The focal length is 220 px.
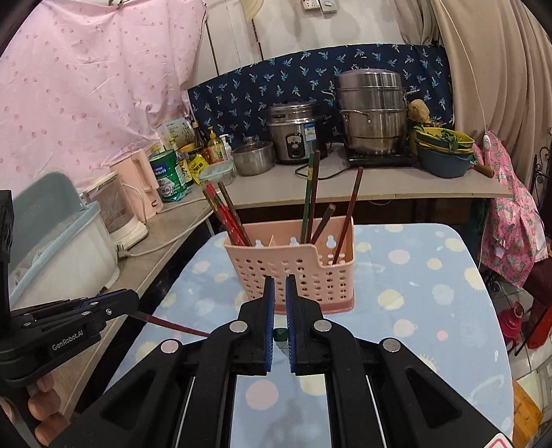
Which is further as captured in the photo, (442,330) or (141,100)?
(141,100)

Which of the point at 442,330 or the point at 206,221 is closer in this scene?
the point at 442,330

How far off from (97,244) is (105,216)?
0.894 ft

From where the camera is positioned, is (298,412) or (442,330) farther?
(442,330)

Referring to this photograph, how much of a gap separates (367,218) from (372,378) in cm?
74.9

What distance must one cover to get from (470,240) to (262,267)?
3.070 feet

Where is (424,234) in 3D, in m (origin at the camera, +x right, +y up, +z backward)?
(0.348, -0.022, -0.438)

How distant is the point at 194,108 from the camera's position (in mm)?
1142

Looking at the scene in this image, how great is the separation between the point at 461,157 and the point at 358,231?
0.472m

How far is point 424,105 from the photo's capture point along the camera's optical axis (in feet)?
2.196

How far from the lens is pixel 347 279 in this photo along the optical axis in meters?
0.302

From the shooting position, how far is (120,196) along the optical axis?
59.4 cm

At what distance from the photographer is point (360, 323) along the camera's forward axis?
30.5cm

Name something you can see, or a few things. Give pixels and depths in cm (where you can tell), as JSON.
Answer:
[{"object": "pink kettle", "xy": [140, 183], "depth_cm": 65.9}, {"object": "rice cooker", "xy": [296, 137], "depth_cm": 84.3}, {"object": "steel steamer pot", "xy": [372, 115], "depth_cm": 63.8}, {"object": "dark red chopstick", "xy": [172, 324]}, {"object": "counter", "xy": [347, 188]}, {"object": "pink perforated utensil holder", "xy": [297, 271]}]

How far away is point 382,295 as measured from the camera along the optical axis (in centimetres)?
33.8

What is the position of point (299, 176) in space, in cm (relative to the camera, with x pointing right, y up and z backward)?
(8.6, 17.6, -80.2)

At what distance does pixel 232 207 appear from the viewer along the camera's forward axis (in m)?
0.351

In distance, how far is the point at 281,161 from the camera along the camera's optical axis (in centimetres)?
94.9
